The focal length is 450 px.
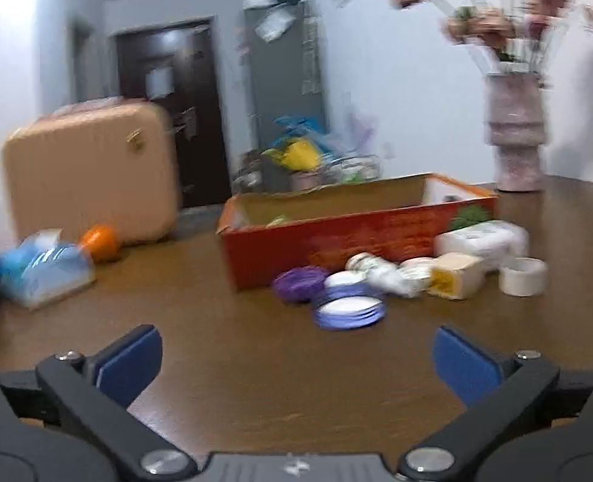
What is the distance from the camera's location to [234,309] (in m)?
0.456

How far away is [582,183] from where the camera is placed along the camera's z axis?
83.3cm

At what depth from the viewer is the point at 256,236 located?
48.5cm

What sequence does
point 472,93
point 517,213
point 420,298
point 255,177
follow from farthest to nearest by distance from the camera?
1. point 255,177
2. point 472,93
3. point 517,213
4. point 420,298

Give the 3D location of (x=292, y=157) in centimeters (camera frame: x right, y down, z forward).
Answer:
(-2.6, -54.6, 293.2)

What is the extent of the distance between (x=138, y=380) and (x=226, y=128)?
16.115ft

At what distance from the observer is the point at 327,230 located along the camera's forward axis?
49.1 centimetres

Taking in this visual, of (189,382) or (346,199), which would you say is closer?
(189,382)

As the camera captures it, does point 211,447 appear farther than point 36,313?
No

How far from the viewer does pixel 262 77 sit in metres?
3.129

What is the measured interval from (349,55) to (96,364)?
267.2 centimetres

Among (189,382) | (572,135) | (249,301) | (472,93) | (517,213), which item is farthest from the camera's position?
(472,93)

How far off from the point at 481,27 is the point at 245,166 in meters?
4.017

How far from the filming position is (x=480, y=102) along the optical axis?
1281 millimetres

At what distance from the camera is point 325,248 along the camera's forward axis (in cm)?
49.6

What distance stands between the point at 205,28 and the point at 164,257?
456.1cm

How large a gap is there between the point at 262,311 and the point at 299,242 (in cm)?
9.1

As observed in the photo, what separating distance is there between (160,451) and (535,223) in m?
0.667

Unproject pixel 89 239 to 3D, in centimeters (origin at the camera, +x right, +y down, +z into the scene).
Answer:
(-31.7, 0.0, 64.6)

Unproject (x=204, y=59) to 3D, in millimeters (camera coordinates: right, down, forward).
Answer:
(-1007, -1958, 4590)

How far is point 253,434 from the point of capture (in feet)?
0.865

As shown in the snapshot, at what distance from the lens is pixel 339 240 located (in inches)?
19.50

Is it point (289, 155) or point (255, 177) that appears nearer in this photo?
point (289, 155)
